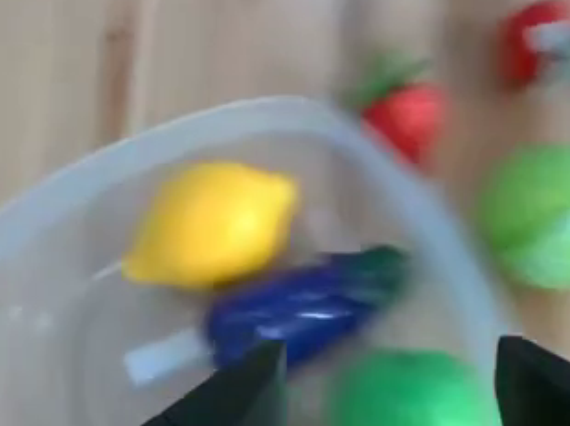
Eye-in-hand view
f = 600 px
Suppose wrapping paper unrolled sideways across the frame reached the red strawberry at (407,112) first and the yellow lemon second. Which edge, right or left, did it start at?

right

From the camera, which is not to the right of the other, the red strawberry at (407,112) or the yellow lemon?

the yellow lemon

